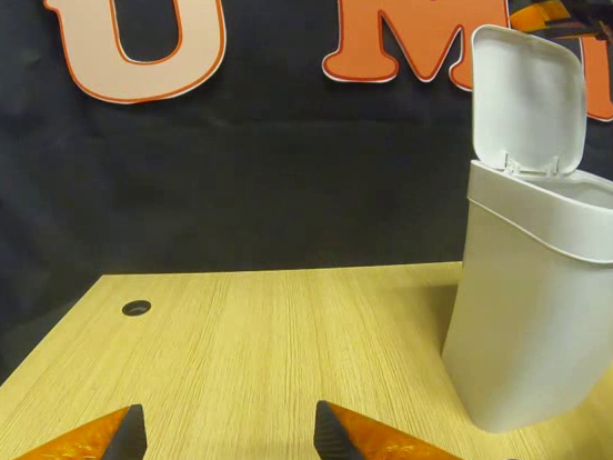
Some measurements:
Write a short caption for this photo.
Open bin on a wooden table
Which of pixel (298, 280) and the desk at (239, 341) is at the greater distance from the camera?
pixel (298, 280)
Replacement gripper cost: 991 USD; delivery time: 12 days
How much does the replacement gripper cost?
The replacement gripper costs 991 USD.
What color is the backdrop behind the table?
The backdrop is black.
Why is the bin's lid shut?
It isn't; the lid is open.
